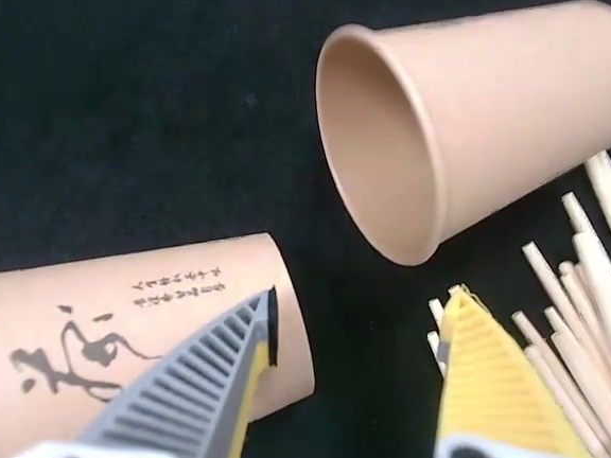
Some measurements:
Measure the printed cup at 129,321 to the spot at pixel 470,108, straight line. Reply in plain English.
The real-world distance between the printed cup at 129,321 and the spot at pixel 470,108 is approximately 9.4 cm.
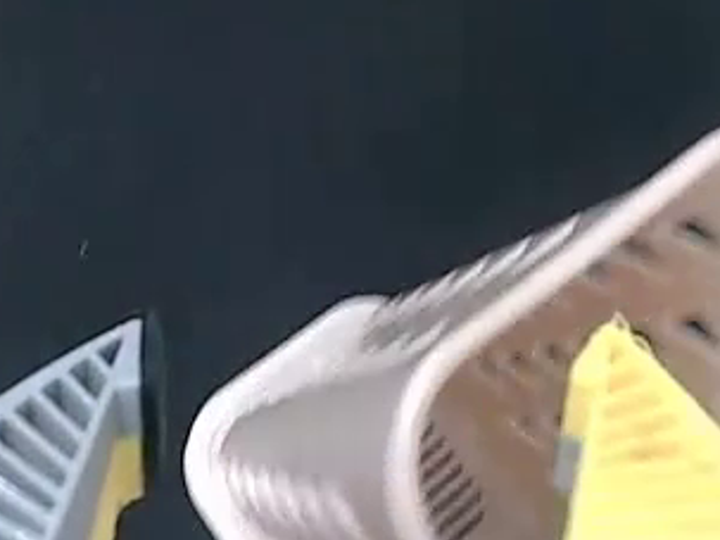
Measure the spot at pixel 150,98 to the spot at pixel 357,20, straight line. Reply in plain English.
The real-world distance between the spot at pixel 150,98 and the spot at pixel 357,20 is approximately 6.2 cm.
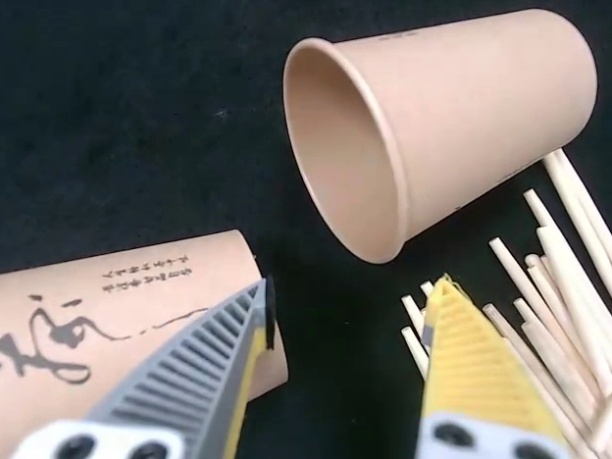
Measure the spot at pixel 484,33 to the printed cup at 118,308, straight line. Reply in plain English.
The real-world distance between the spot at pixel 484,33 and the printed cup at 118,308 is approximately 12.7 cm.
